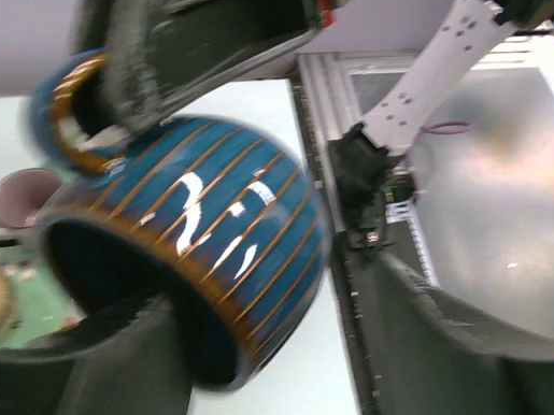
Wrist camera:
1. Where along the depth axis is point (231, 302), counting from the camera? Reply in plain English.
From where the picture was taken, point (231, 302) is about 10.5cm away.
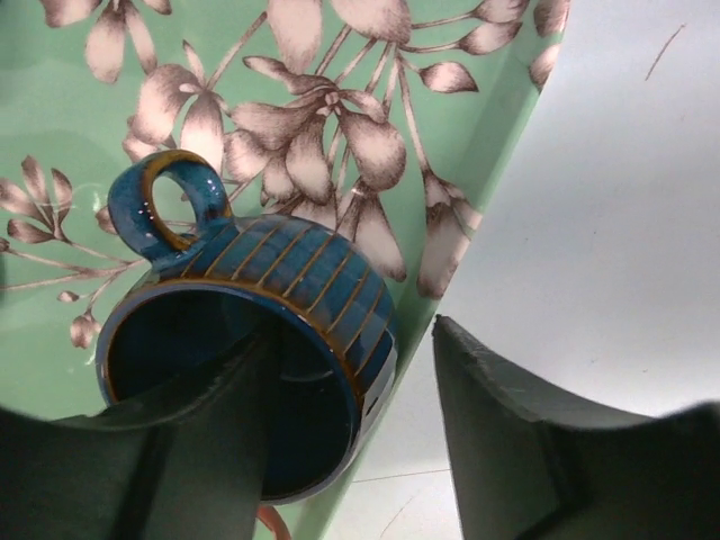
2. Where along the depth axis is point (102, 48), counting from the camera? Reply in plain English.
From where the picture was taken, point (102, 48) is about 15.5cm away.
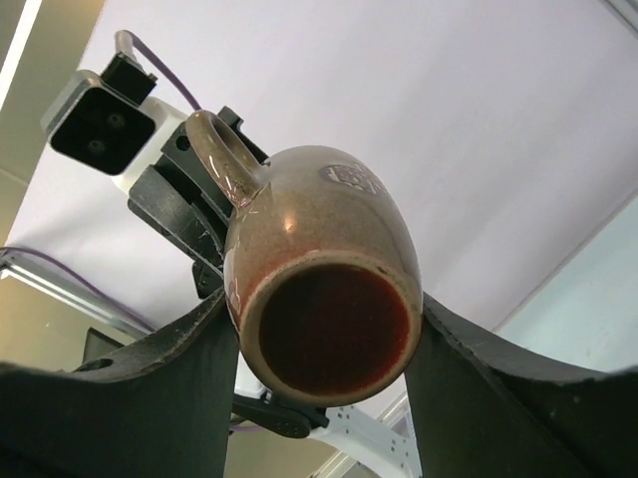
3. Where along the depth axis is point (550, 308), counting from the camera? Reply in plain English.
From where the picture was taken, point (550, 308) is about 71.7cm away.
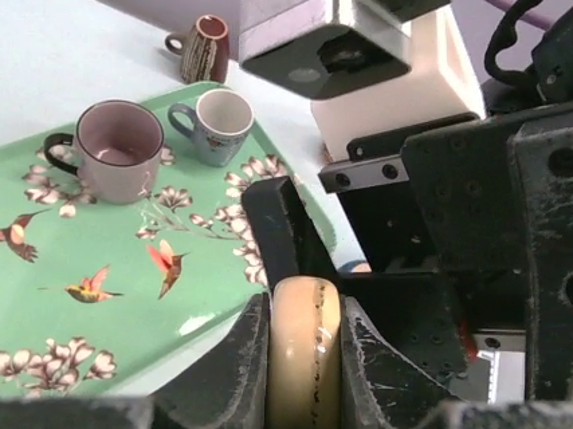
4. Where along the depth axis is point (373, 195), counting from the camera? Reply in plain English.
From where the picture was taken, point (373, 195) is about 20.2cm away.
